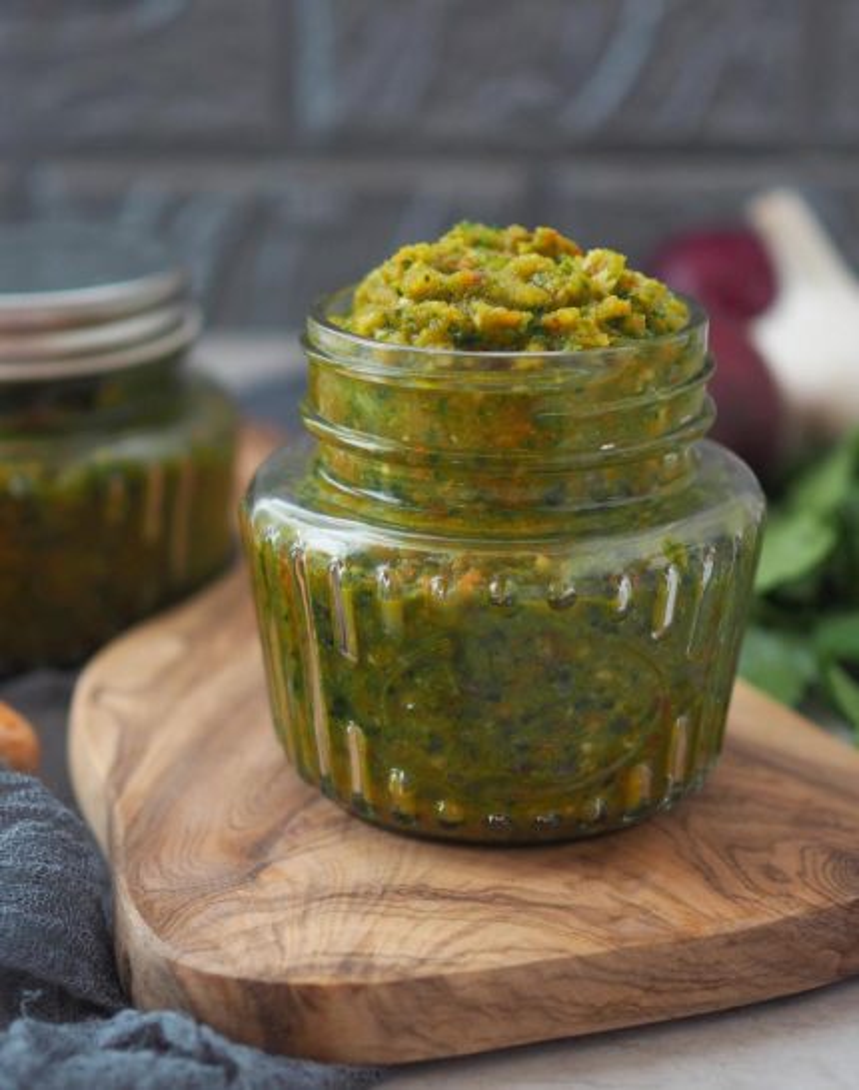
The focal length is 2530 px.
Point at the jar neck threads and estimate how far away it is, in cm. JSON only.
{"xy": [504, 428], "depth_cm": 41.8}
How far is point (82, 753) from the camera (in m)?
0.484
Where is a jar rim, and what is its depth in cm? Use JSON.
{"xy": [474, 358], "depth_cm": 41.3}
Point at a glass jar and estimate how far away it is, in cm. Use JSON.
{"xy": [502, 583], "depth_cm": 42.0}
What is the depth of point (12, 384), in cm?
53.2
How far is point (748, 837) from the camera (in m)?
0.446
